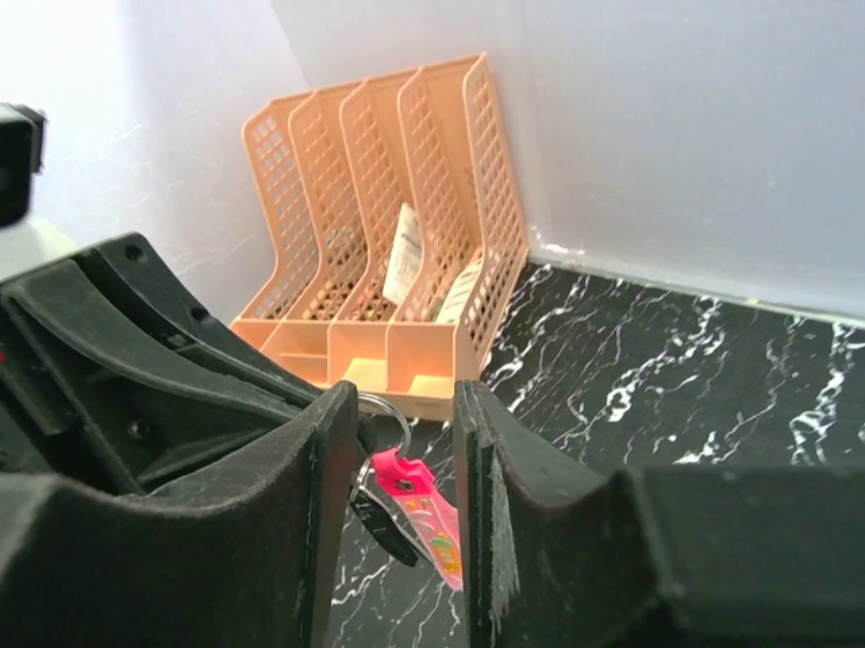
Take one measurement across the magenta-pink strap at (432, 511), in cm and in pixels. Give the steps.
Real size ≈ 1.6 cm
Opposite edges: (412, 525), (448, 501)
Size in the image = sqrt((448 - 412)^2 + (525 - 501)^2) = 43 px
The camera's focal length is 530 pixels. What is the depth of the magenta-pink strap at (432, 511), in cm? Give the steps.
Distance from the camera = focal length * real size / size in the image = 530 * 1.6 / 43 = 19.7 cm
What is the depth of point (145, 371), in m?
0.170
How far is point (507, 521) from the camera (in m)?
0.070
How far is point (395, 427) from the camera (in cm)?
58.3
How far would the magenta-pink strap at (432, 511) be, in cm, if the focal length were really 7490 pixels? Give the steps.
Distance from the camera = focal length * real size / size in the image = 7490 * 1.6 / 43 = 278.7 cm
